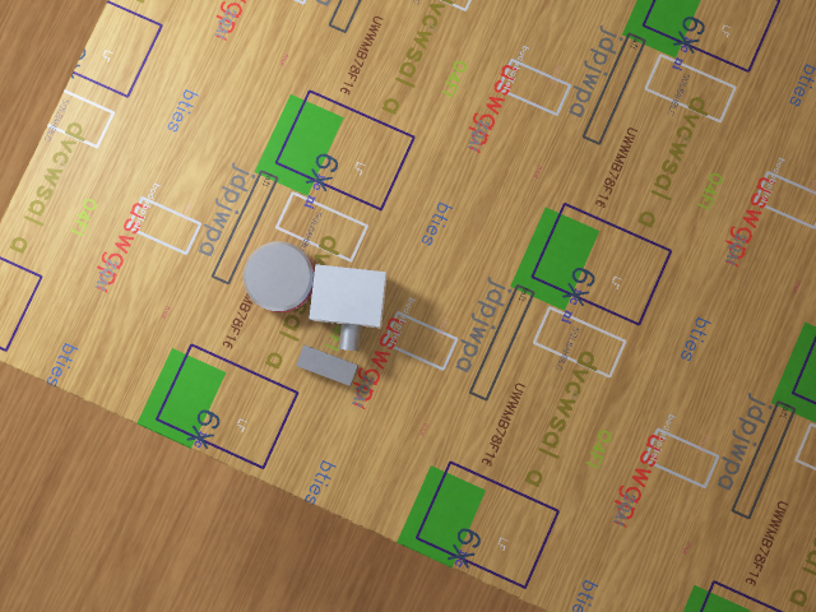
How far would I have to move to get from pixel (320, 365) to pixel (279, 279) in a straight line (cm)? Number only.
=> 11
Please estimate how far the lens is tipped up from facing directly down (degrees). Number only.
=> 4
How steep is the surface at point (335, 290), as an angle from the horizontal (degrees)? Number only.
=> 0
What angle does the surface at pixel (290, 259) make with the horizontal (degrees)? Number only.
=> 0
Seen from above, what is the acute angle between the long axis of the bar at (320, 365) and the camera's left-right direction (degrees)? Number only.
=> 20
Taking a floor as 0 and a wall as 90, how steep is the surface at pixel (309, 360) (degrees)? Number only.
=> 0
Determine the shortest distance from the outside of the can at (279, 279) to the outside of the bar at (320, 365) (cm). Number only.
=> 5
